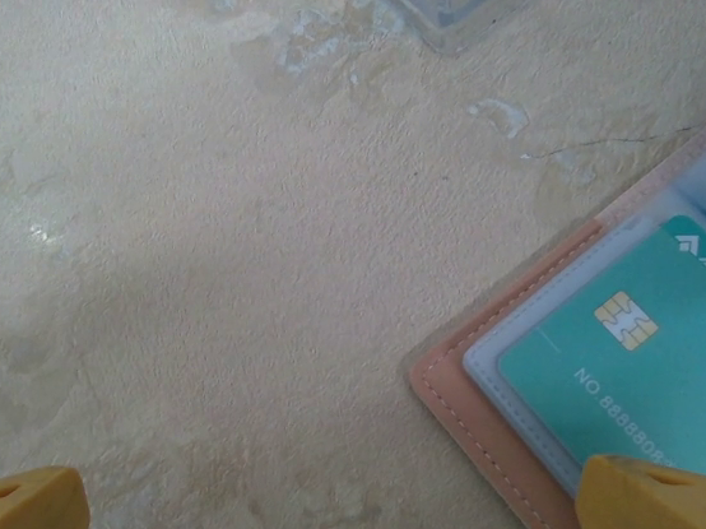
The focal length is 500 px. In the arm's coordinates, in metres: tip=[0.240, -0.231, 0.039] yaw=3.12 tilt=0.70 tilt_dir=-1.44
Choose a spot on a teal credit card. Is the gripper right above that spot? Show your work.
Teal credit card: pixel (626, 371)
Spot straight below the gripper: (339, 470)
Offset right in the image ≈ 0.062 m
Offset up in the image ≈ 0.021 m
Image right, in the arm's axes = (cos(yaw), sin(yaw)) = (cos(3.12), sin(3.12)) = (-1.000, 0.022)
Image up, in the arm's axes = (-sin(yaw), cos(yaw)) = (-0.022, -1.000)
Move = offset right · image right + offset up · image up = 0.062 · (-1.000, 0.022) + 0.021 · (-0.022, -1.000) = (-0.062, -0.020) m
New position = tip + move = (0.240, -0.231) + (-0.062, -0.020) = (0.178, -0.251) m
Length of the move = √((-0.062)² + (-0.020)²) = 0.065 m
Lined up (within 0.02 m)? 0.065 ≥ 0.02, so no
